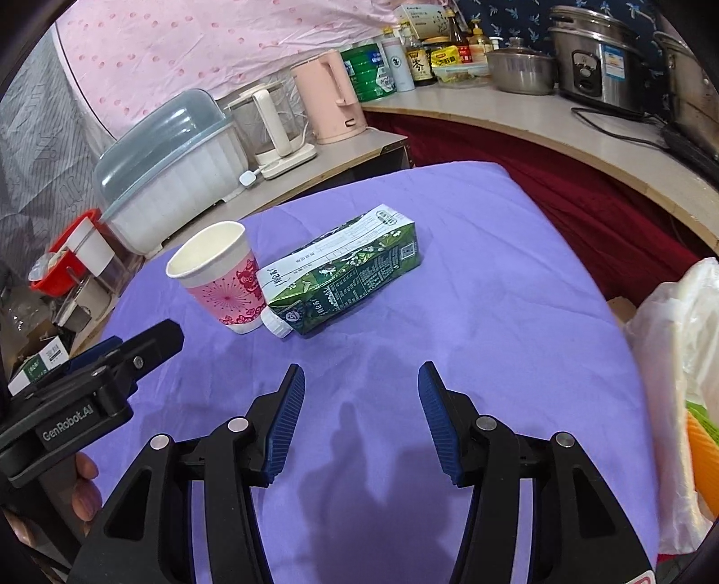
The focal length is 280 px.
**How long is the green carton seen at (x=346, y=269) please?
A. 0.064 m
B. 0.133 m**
B

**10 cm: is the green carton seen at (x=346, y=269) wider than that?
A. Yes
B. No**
B

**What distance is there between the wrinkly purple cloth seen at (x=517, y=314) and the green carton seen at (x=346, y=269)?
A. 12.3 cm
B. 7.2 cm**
A

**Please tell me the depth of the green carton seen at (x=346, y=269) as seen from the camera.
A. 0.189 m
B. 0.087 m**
A

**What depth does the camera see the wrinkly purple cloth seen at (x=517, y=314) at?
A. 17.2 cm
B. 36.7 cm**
A

